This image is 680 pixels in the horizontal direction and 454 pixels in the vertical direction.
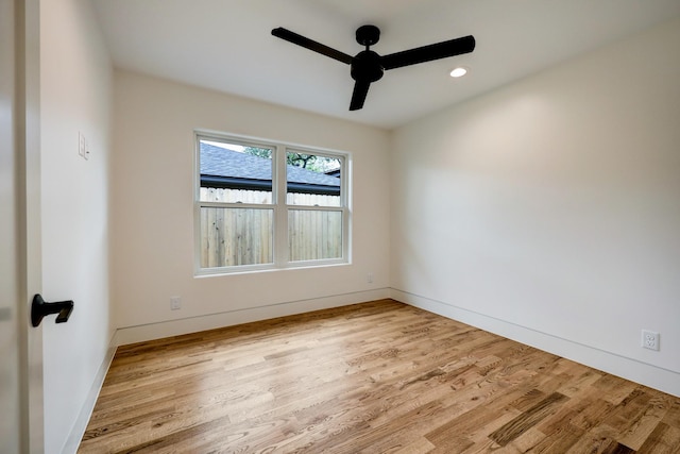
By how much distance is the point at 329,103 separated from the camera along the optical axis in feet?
10.5

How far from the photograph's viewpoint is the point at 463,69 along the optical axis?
2.47 metres

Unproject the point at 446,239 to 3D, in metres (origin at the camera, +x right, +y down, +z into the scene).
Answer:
(1.25, 0.15, 3.35)

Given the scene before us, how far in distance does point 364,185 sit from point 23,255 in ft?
11.6

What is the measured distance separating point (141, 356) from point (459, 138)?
12.1 feet

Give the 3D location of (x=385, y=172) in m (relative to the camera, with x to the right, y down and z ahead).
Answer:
(0.65, -0.78, 4.12)

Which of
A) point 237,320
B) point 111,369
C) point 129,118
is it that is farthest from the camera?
point 237,320

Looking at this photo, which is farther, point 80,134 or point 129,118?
point 129,118

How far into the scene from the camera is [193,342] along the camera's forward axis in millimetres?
2596

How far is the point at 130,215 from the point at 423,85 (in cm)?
299

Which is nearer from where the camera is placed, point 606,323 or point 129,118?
point 606,323

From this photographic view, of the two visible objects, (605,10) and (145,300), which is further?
(145,300)

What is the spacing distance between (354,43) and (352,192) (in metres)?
1.94

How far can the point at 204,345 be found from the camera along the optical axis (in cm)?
255

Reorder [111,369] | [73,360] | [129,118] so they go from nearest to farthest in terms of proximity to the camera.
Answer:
[73,360] → [111,369] → [129,118]

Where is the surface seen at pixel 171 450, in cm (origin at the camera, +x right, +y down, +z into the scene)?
(-82, 109, 139)

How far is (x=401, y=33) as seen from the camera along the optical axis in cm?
205

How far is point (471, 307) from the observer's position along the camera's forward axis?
3.09 m

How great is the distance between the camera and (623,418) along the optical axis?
1.65 meters

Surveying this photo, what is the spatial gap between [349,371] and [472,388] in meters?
0.85

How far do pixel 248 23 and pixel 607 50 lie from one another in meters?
2.65

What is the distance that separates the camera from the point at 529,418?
1.64 metres

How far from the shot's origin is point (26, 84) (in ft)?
2.13
